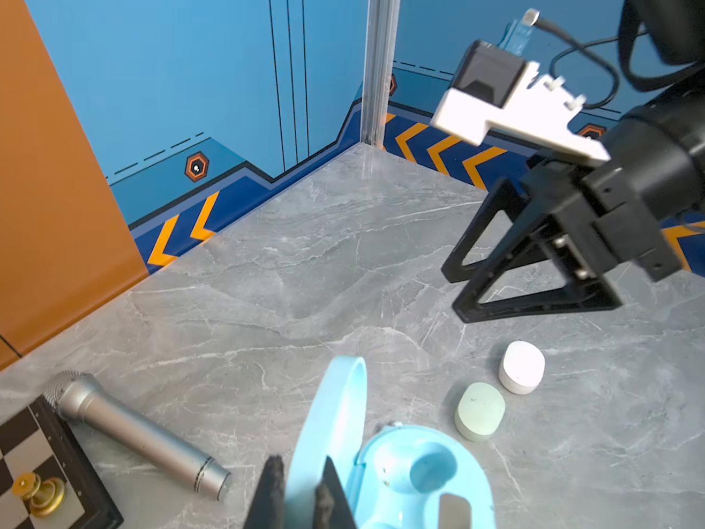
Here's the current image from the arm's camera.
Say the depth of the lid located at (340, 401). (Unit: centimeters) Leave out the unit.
10.1

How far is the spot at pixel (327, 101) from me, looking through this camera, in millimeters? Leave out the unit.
748

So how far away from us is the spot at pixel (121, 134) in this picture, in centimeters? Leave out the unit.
43.9

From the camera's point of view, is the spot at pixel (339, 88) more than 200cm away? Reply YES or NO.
NO.

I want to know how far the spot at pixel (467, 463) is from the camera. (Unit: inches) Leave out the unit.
4.7

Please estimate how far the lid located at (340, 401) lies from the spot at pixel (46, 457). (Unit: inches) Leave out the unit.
15.5

